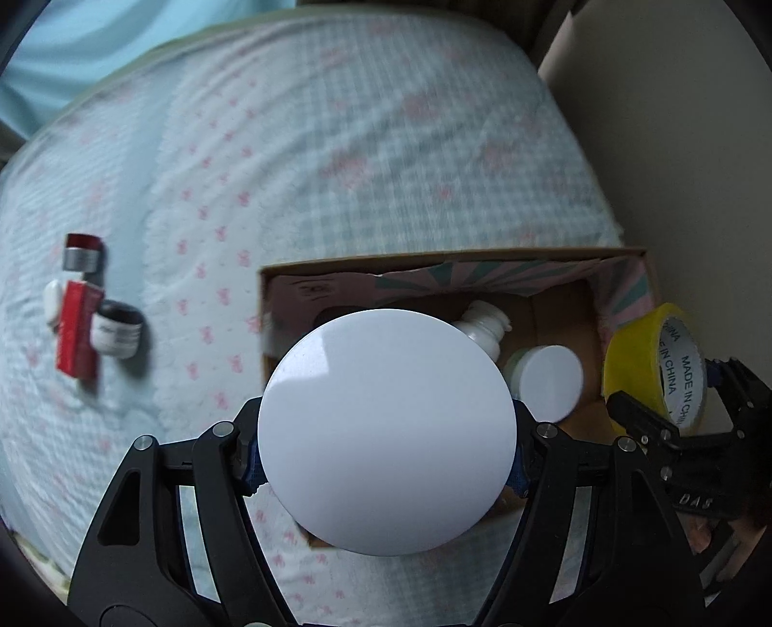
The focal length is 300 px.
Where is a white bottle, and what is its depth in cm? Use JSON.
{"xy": [483, 326], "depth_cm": 22.0}
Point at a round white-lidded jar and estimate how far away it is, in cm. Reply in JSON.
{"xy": [386, 429], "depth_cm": 7.0}
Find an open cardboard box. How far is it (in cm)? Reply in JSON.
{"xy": [449, 258], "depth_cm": 16.8}
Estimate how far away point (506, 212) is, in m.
0.28
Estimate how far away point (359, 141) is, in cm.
27.9
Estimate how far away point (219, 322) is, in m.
0.24
